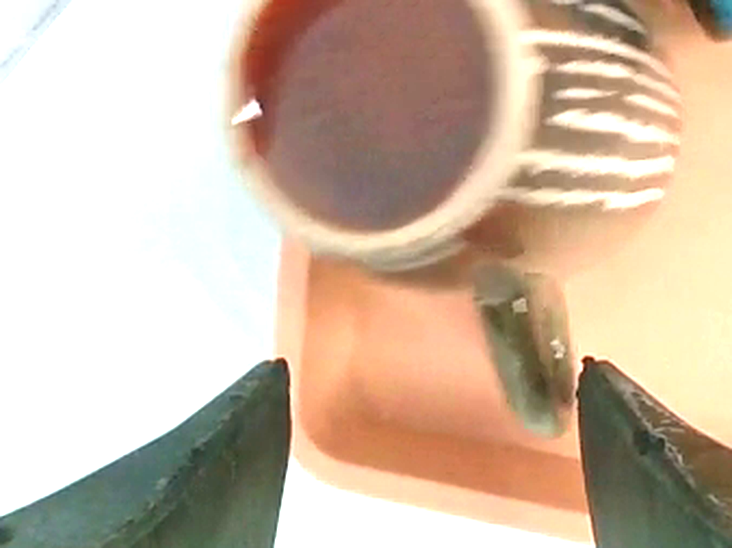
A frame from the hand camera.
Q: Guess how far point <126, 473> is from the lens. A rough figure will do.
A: Looks like 0.10m.
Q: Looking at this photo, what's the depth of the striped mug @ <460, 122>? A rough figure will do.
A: It's roughly 0.09m from the lens.
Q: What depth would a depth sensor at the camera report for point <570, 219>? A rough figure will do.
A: It's 0.11m away.
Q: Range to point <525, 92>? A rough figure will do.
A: Point <525, 92> sits about 0.09m away.
